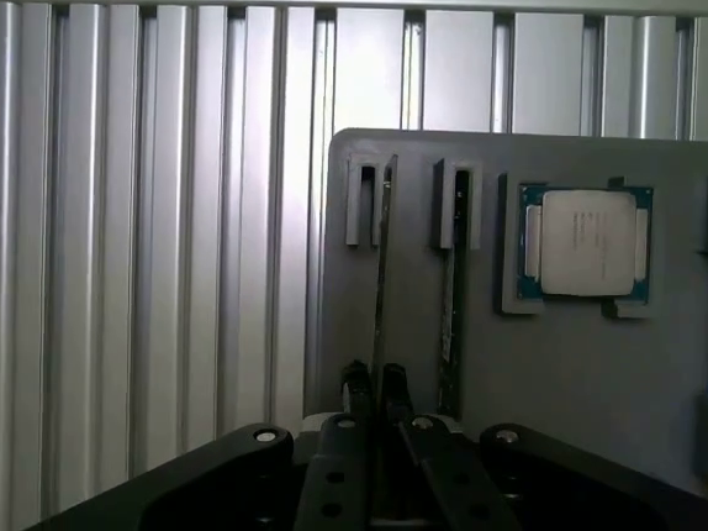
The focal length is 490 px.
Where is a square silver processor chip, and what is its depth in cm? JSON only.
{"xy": [587, 225], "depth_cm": 18.5}
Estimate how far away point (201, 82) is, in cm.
21.5
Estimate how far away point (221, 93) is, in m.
0.214
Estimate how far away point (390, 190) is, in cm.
19.7
